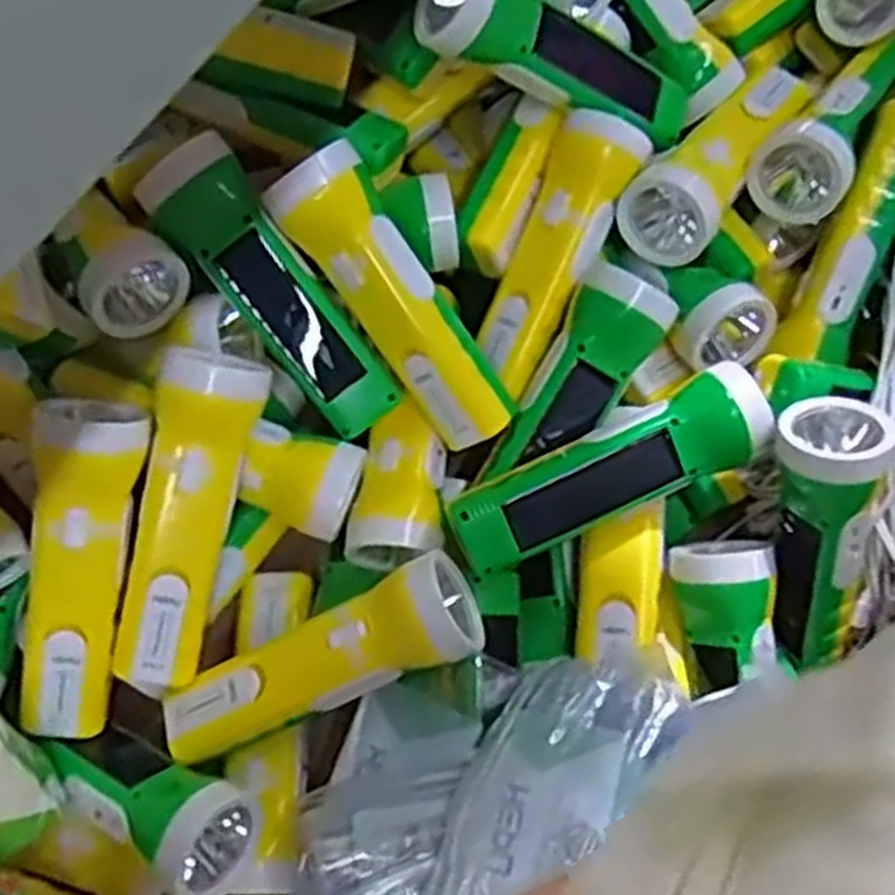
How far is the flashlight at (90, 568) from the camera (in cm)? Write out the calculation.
Endpoints: (95, 400), (47, 738)
Physical size: about 17.0 cm
Size in pixels = sqrt((95 - 47)^2 + (738 - 400)^2) = 341 px
Focal length: about 920 px
Distance from the camera = focal length * physical size / size in pixels = 920 * 17.0 / 341 = 45.9 cm
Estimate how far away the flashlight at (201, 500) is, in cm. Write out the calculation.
Endpoints: (221, 353), (134, 688)
Physical size: about 17.4 cm
Size in pixels = sqrt((221 - 134)^2 + (688 - 353)^2) = 346 px
Distance from the camera = focal length * physical size / size in pixels = 920 * 17.4 / 346 = 46.3 cm
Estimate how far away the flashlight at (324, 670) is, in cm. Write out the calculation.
Endpoints: (163, 719), (475, 597)
Physical size: about 17.0 cm
Size in pixels = sqrt((475 - 163)^2 + (719 - 597)^2) = 335 px
Distance from the camera = focal length * physical size / size in pixels = 920 * 17.0 / 335 = 46.7 cm
